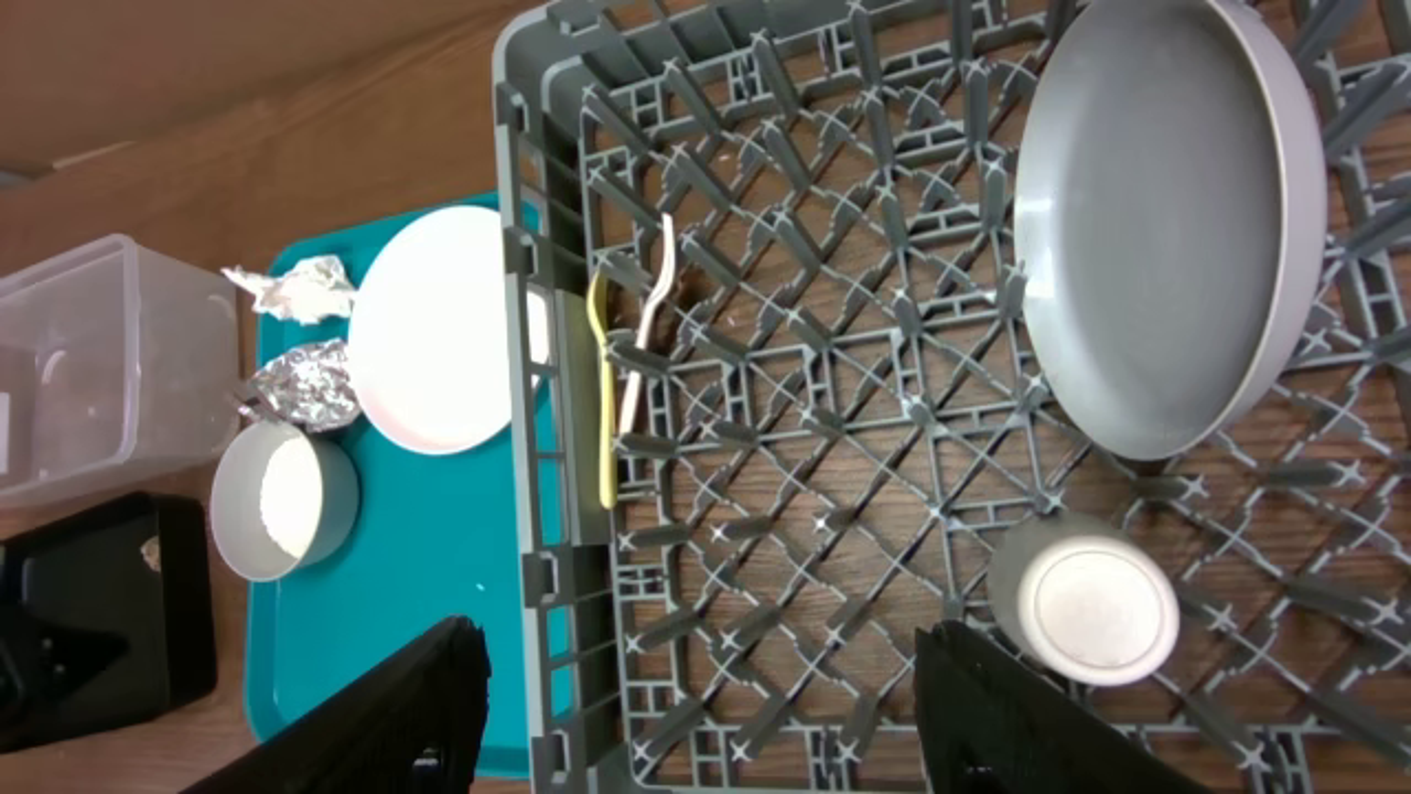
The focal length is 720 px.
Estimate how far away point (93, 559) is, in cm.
66.1
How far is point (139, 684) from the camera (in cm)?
61.6
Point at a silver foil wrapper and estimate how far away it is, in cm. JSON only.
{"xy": [300, 384], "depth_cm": 56.0}
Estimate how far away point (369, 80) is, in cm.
62.4
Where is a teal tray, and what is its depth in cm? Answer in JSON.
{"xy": [424, 565], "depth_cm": 53.0}
